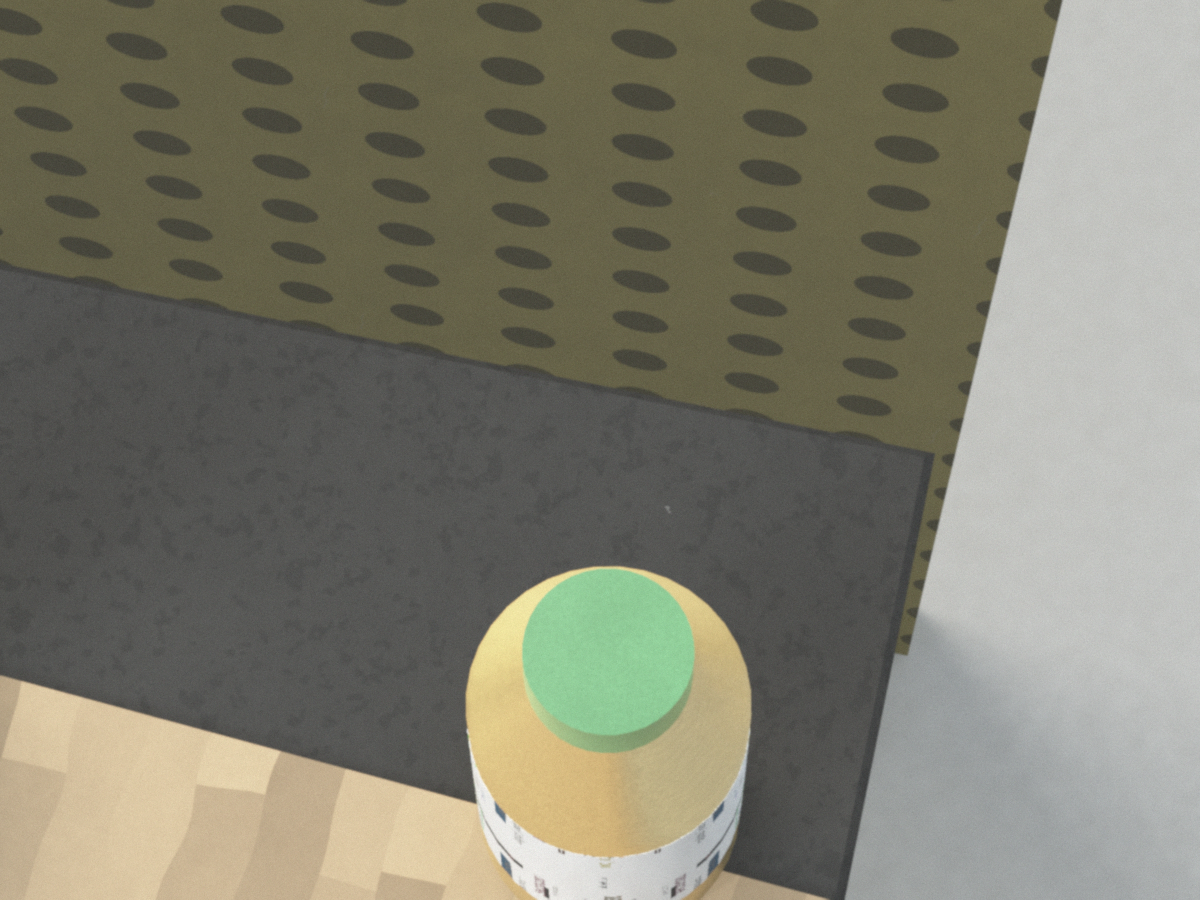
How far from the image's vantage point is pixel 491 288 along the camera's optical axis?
1433 millimetres

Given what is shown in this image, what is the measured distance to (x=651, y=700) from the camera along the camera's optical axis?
0.763 m

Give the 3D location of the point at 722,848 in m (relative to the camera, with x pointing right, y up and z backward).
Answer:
(0.024, -0.077, -0.849)

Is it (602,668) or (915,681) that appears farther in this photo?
(915,681)

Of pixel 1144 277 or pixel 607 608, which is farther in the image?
pixel 1144 277

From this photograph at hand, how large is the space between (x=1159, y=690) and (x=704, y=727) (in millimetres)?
970

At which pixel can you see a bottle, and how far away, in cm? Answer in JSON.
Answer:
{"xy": [608, 739], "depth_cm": 76.4}

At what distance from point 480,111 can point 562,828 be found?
1.725 feet

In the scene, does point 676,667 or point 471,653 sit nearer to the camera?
point 676,667

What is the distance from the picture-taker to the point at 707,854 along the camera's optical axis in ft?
2.741

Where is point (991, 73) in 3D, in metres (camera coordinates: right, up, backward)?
(0.105, 0.101, -1.184)

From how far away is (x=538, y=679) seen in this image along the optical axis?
764mm

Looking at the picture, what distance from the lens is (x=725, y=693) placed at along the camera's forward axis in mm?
791

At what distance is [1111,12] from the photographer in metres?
1.822

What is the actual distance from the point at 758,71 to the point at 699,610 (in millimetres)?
439

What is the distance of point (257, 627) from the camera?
891 mm

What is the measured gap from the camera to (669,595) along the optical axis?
76.9cm

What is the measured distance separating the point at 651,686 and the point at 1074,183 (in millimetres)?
1062
